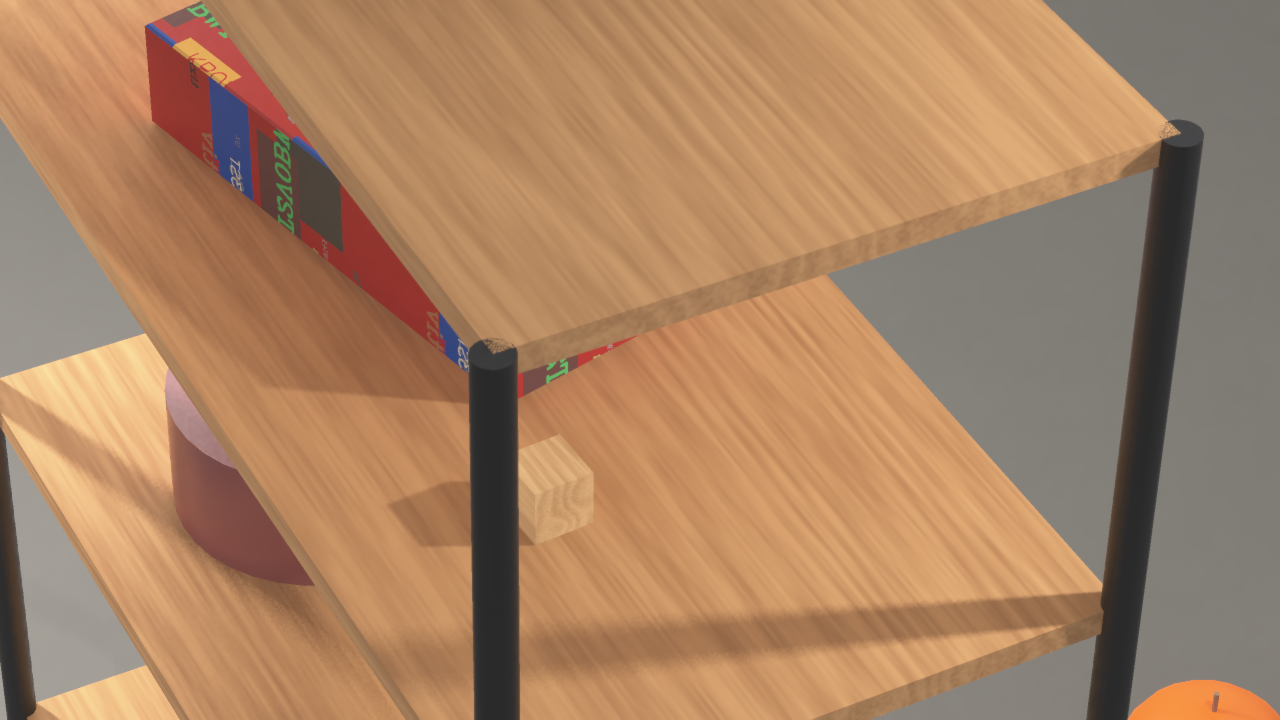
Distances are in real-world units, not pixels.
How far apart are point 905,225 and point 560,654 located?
188 millimetres

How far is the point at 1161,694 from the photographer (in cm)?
174.3

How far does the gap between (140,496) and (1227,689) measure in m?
0.548

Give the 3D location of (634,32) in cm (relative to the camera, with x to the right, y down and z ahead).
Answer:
(-0.1, -8.7, 106.2)

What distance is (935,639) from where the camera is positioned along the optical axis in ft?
3.693

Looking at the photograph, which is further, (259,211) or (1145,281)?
(259,211)

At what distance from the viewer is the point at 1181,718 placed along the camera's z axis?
67.82 inches

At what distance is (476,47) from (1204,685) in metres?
0.777

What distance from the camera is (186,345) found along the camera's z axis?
122.1cm

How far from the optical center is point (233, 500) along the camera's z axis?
1.368 m

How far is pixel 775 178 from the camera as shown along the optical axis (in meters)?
1.013

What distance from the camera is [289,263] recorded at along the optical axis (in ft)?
4.109

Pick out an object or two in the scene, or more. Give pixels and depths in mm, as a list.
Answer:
- cube (553, 490): 1144 mm

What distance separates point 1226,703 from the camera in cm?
172.8

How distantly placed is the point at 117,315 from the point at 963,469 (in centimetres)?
93.2

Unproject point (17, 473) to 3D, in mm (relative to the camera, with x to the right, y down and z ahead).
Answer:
(-304, 55, 1944)

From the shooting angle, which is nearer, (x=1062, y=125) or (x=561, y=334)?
(x=561, y=334)
